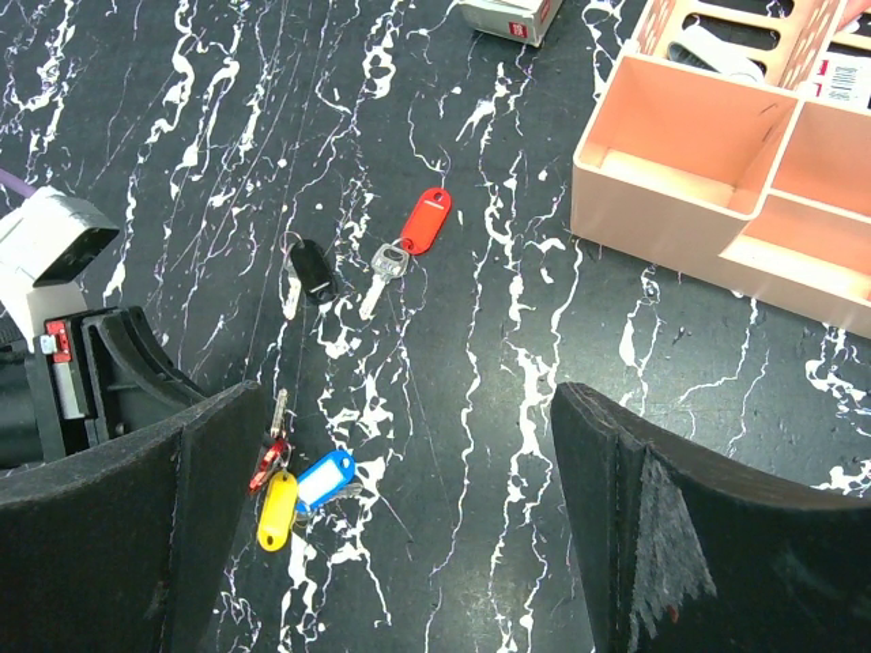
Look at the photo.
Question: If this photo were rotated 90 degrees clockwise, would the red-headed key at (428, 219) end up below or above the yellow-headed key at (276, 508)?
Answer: Below

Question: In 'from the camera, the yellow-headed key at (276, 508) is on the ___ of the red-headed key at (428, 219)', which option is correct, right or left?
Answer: Left

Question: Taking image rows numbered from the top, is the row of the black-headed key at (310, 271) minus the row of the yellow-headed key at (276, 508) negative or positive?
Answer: Negative

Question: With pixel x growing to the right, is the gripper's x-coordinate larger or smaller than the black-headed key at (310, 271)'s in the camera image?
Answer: Larger

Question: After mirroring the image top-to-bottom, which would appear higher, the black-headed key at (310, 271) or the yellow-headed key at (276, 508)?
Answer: The yellow-headed key

